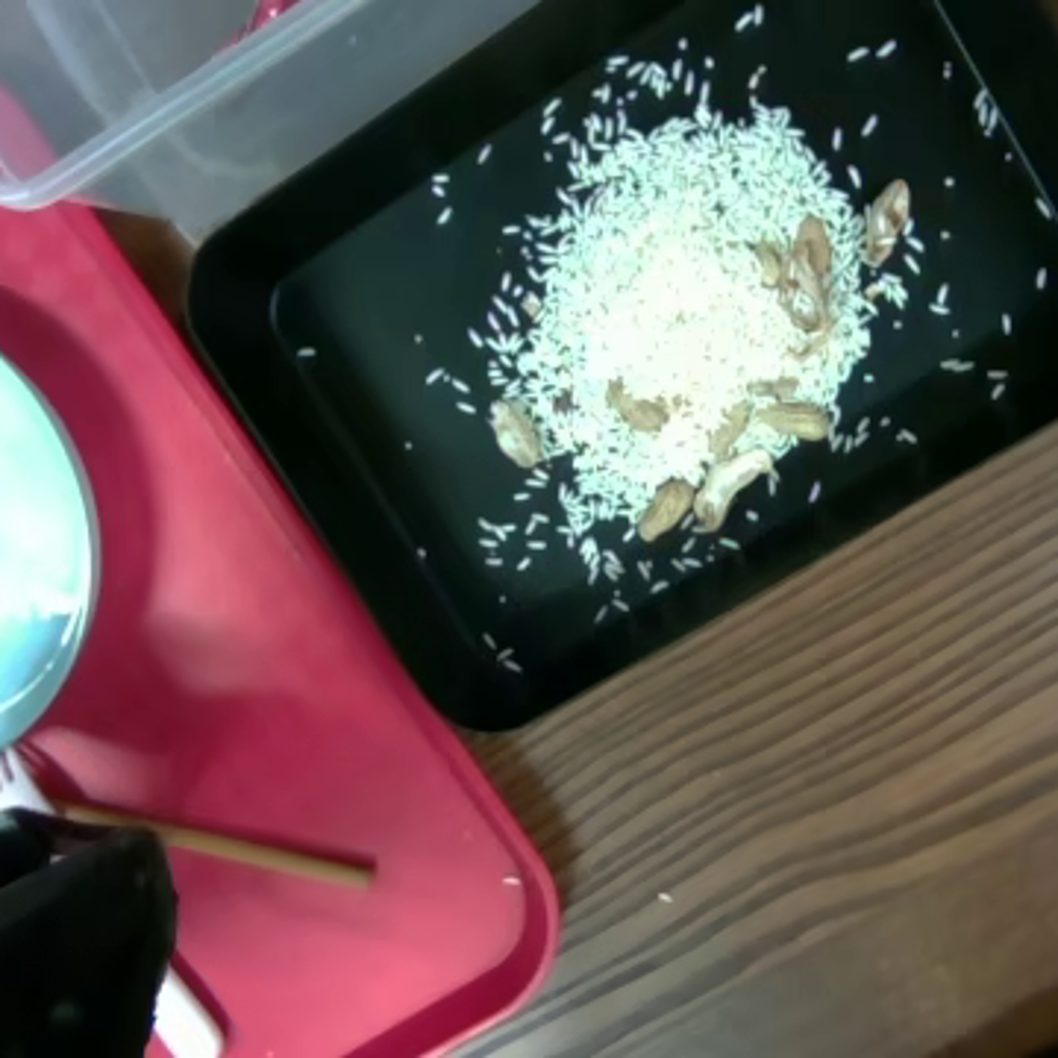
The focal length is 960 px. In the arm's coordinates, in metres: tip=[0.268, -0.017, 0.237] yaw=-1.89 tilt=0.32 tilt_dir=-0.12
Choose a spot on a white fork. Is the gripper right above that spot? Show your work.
White fork: pixel (1, 777)
Where the gripper would land: (677, 545)
Error right in the image ≈ -0.259 m
Error up in the image ≈ -0.093 m
Image right, in the arm's axes = (cos(yaw), sin(yaw)) = (cos(-1.89), sin(-1.89)) = (-0.314, -0.949)
Image up, in the arm's axes = (-sin(yaw), cos(yaw)) = (0.949, -0.314)
Move = error right × image right + error up × image up = -0.259 × (-0.314, -0.949) + (-0.093) × (0.949, -0.314) = (-0.007, 0.275) m
New position = tip + move = (0.268, -0.017) + (-0.007, 0.275) = (0.261, 0.258) m
Distance to move = √((-0.007)² + 0.275²) = 0.275 m
Lined up (within 0.02 m)? 0.275 ≥ 0.02, so no
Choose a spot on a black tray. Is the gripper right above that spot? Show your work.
Black tray: pixel (333, 274)
Where the gripper would land: (677, 545)
Error right in the image ≈ -0.122 m
Error up in the image ≈ 0.095 m
Image right, in the arm's axes = (cos(yaw), sin(yaw)) = (cos(-1.89), sin(-1.89)) = (-0.314, -0.949)
Image up, in the arm's axes = (-sin(yaw), cos(yaw)) = (0.949, -0.314)
Move = error right × image right + error up × image up = -0.122 × (-0.314, -0.949) + 0.095 × (0.949, -0.314) = (0.128, 0.086) m
New position = tip + move = (0.268, -0.017) + (0.128, 0.086) = (0.396, 0.069) m
Distance to move = √(0.128² + 0.086²) = 0.154 m
Lined up (within 0.02 m)? 0.154 ≥ 0.02, so no
